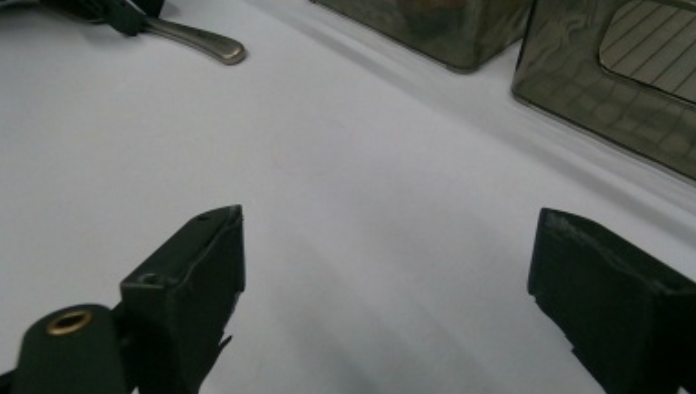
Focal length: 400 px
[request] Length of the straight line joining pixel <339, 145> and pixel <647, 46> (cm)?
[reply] 14.4 centimetres
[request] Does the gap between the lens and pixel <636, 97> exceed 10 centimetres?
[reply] yes
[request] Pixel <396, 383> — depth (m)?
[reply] 0.120 metres
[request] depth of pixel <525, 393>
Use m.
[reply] 0.116 metres
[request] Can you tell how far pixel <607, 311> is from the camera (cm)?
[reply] 7.3 centimetres
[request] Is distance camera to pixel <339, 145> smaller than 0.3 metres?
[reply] yes
